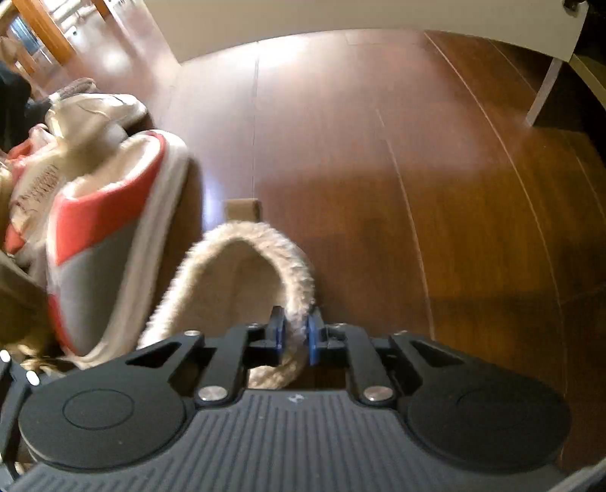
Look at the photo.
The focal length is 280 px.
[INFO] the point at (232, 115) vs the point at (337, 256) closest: the point at (337, 256)
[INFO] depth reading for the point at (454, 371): 5.8cm
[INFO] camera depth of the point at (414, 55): 31.6cm
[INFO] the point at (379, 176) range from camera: 24.2cm
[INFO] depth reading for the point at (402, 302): 19.5cm
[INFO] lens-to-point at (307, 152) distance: 26.9cm
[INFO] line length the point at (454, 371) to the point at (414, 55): 43.8cm
